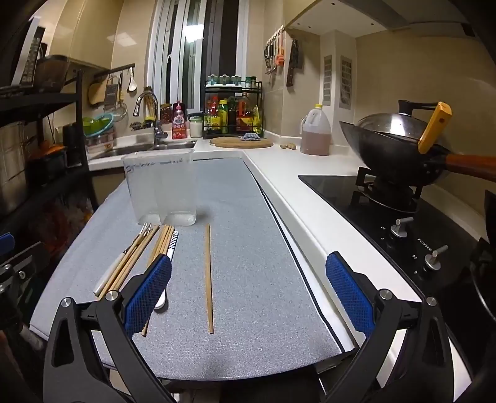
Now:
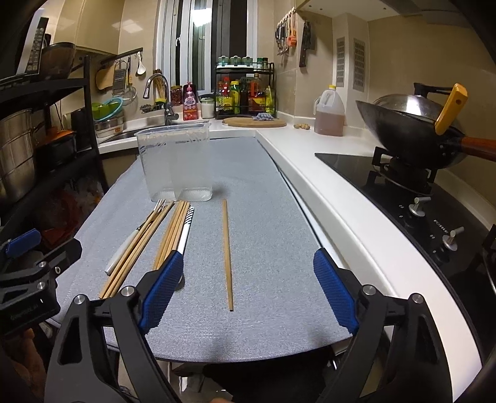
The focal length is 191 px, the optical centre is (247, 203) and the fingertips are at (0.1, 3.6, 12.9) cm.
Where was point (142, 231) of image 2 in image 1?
[128, 254]
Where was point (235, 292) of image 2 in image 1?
[215, 316]
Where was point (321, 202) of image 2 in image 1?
[301, 228]
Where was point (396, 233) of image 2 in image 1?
[377, 256]
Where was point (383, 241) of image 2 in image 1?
[362, 266]
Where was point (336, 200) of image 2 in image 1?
[316, 226]
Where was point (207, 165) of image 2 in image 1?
[192, 188]
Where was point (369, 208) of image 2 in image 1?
[350, 232]
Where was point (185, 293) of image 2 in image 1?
[168, 316]
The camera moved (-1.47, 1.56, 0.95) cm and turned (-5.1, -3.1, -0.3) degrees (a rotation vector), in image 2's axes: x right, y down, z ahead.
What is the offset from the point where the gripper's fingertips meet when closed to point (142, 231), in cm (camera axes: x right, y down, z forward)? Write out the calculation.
In image 1: (128, 254)
Lens distortion: too large to triangulate
Estimated depth ≈ 28.7 cm
Right of the camera ≈ -17.9 cm
Down from the camera ≈ 4.8 cm
From the fingertips = (right, down, depth) − fingertips = (-17.9, 4.8, 28.7) − (0.1, 3.6, 12.9) = (-18.0, 1.2, 15.8) cm
Between the fingers? no
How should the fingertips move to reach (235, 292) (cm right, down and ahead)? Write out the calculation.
In image 1: (215, 316)
Lens distortion: too large to triangulate
Estimated depth ≈ 20.9 cm
Right of the camera ≈ -1.5 cm
Down from the camera ≈ 10.7 cm
From the fingertips = (right, down, depth) − fingertips = (-1.5, 10.7, 20.9) − (0.1, 3.6, 12.9) = (-1.6, 7.1, 8.0) cm
Between the fingers? no
